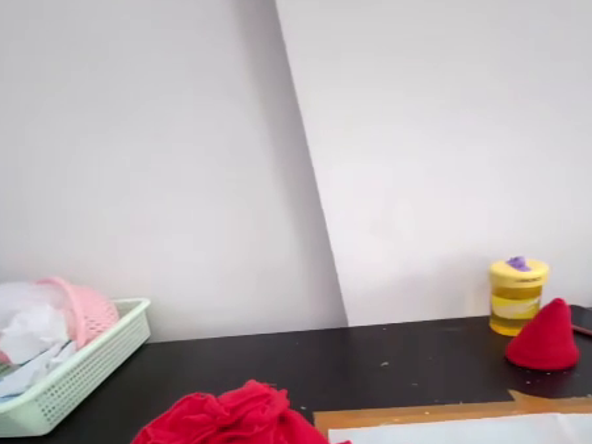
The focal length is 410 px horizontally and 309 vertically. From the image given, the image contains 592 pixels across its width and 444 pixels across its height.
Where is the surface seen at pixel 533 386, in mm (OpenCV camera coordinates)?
(313, 280, 466)

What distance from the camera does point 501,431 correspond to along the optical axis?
378mm

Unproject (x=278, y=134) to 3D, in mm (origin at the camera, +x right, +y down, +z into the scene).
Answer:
(-20, -153, 640)

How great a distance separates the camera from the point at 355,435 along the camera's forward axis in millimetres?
412

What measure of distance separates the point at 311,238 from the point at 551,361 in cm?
41.9

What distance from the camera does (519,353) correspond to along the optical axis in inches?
20.00

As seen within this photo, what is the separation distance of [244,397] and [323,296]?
342mm

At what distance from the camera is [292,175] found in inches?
25.61

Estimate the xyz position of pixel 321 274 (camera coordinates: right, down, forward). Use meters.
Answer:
(0.043, 0.118, 0.685)

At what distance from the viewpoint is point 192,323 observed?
759 millimetres

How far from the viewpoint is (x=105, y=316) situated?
687 mm

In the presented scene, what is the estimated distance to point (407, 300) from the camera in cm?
67.1

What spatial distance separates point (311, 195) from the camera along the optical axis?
65.3cm

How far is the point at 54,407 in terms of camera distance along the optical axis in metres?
0.535
